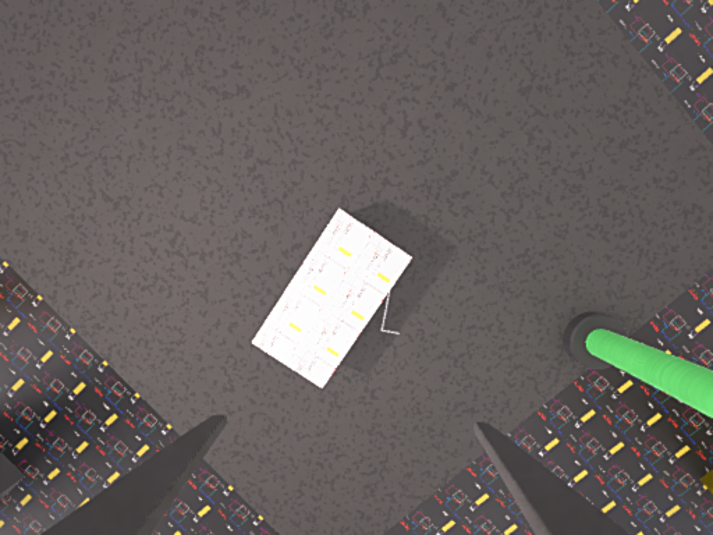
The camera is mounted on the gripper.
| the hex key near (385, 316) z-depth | 48.8 cm |
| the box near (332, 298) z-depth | 39.7 cm |
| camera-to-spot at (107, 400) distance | 145.3 cm |
